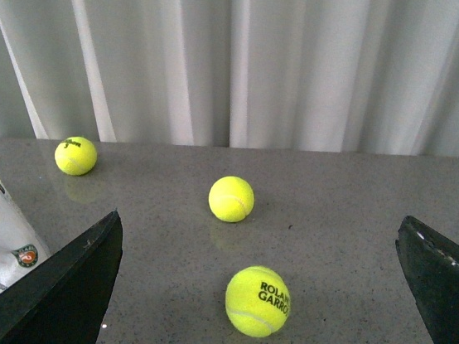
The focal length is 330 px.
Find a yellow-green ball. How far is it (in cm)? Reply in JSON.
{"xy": [257, 294], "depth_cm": 32.4}
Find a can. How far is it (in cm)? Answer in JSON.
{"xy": [3, 249], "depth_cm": 26.3}
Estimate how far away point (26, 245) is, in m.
0.282
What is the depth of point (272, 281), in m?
0.336
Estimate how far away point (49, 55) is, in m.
0.627
